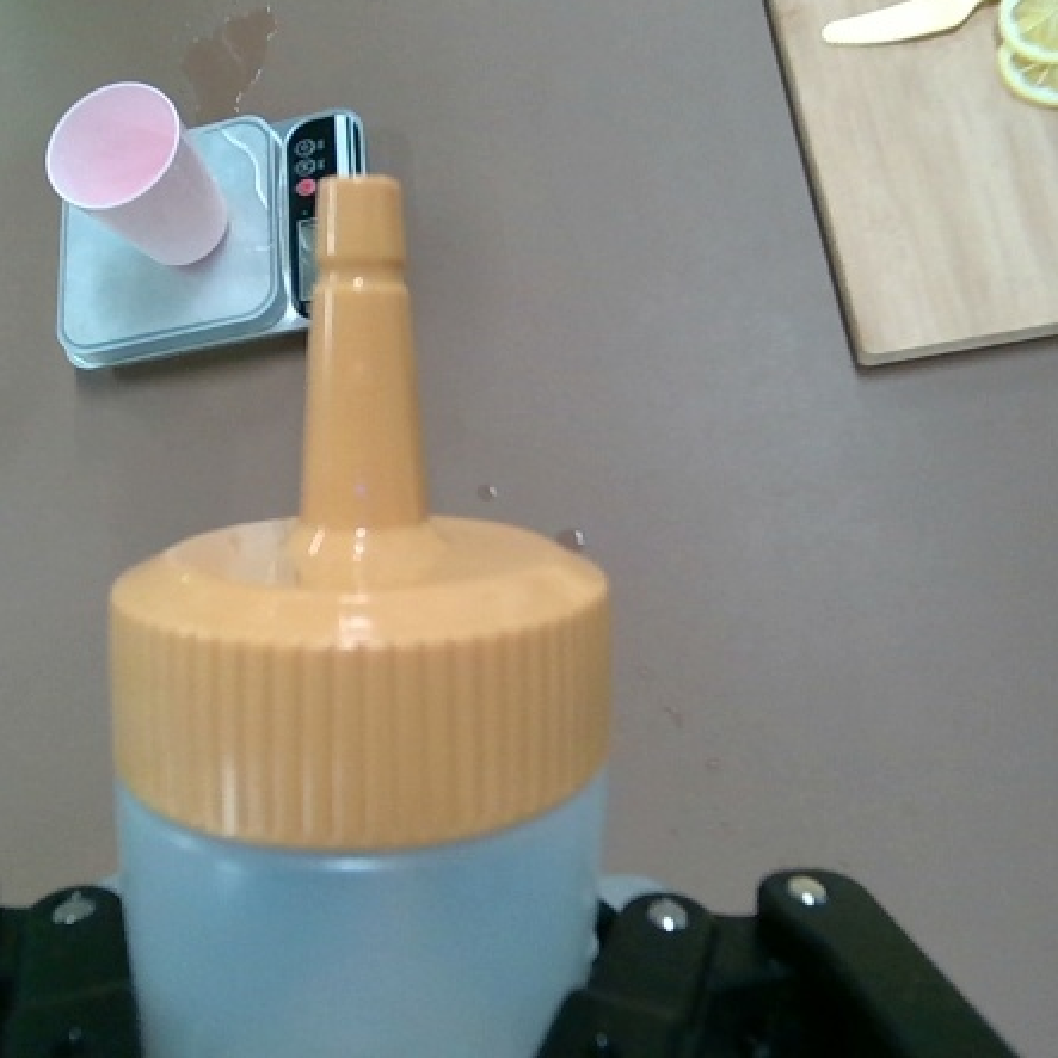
Asked to hand over the left-hand one of the two as seen in the picture, which would you give, the pink cup or the bottle at column 364, row 681?
the pink cup
A gripper starting at the camera moves straight at a fixed speed. Which of the pink cup or the bottle at column 364, row 681 takes more time to reach?
the pink cup
Suppose the pink cup leans over sideways onto the bottle at column 364, row 681. Which side of the pink cup should be propped, left or right, camera's view?
right
Subtracting the camera distance of the bottle at column 364, row 681 from that of the pink cup, is the result negative or positive?
positive
